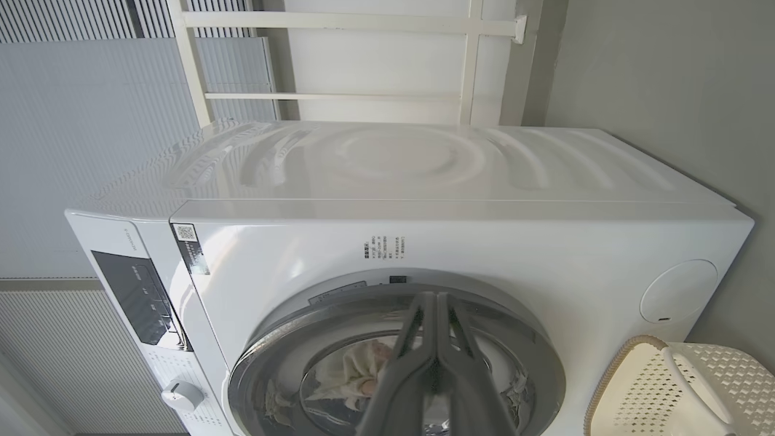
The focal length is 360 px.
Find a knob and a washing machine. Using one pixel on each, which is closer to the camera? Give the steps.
Knob: pixel (181, 395), depth ≈ 49.0 cm
Washing machine: pixel (268, 242), depth ≈ 37.8 cm
Compare the depths: 37.8 < 49.0
Closer to the camera: washing machine
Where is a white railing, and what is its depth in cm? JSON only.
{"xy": [475, 28], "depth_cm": 98.4}
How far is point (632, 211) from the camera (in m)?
0.408
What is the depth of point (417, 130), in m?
0.638
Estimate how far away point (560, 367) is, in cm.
44.7
